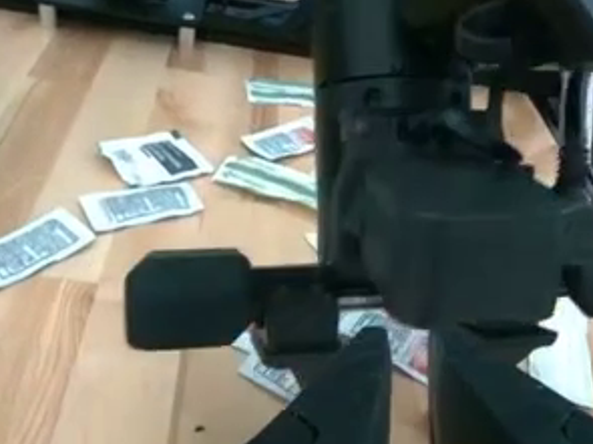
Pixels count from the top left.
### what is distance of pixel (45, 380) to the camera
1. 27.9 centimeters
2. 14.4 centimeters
1. 27.9 centimeters

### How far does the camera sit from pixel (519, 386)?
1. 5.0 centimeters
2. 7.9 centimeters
2. 7.9 centimeters

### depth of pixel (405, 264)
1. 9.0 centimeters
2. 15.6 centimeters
2. 15.6 centimeters

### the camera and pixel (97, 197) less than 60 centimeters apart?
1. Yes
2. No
1. Yes

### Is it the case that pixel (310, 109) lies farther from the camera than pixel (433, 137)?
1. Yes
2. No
1. Yes

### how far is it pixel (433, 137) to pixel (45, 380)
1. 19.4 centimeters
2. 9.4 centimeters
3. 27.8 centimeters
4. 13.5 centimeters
1. 19.4 centimeters

